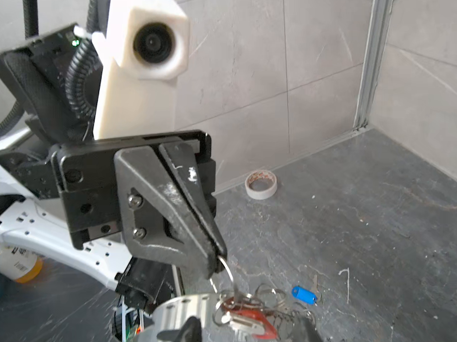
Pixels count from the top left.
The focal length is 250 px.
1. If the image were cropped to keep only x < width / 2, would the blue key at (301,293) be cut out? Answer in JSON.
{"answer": "yes"}
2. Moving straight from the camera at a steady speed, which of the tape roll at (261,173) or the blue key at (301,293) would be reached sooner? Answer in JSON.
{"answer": "the blue key"}
